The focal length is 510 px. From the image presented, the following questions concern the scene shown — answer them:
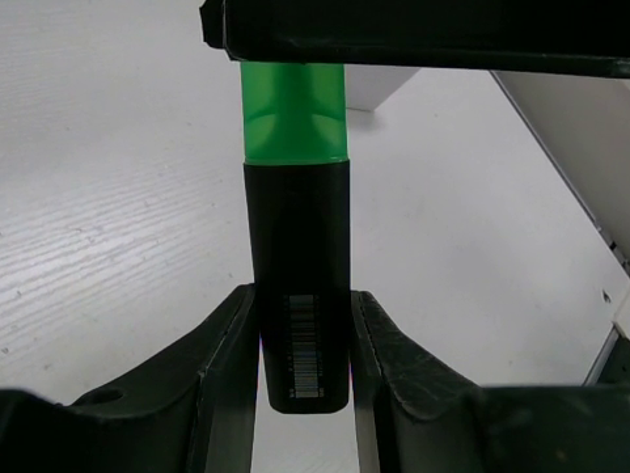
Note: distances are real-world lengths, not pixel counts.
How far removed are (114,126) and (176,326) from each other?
0.135m

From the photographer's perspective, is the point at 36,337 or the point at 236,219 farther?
the point at 236,219

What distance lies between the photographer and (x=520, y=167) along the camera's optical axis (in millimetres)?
617

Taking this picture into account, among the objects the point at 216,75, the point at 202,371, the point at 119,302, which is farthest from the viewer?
the point at 216,75

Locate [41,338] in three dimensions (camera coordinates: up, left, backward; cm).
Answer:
(-5.1, 13.6, -25.4)

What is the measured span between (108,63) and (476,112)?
42.5 cm

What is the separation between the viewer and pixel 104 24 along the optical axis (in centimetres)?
35.9

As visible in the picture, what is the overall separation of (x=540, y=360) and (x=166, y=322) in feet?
1.161

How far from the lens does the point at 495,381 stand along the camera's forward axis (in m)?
0.427

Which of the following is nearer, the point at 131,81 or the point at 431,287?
the point at 131,81

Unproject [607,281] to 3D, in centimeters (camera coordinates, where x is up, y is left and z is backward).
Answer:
(-5.5, -35.9, -61.7)

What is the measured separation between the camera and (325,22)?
10.1cm

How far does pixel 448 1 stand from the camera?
101 mm

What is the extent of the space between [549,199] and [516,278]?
16.6 centimetres

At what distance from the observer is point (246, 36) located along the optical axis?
0.343ft

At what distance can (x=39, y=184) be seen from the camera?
288 millimetres

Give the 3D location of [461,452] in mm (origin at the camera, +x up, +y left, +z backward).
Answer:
(-15, -10, -35)

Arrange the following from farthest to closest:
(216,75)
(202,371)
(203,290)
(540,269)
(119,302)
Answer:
(540,269)
(216,75)
(203,290)
(119,302)
(202,371)

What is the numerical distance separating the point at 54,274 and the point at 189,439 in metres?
0.239

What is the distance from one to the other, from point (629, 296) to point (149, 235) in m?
0.585

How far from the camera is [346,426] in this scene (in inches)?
12.98

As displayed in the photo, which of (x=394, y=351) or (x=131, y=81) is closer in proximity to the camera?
(x=394, y=351)

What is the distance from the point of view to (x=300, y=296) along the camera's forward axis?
136mm
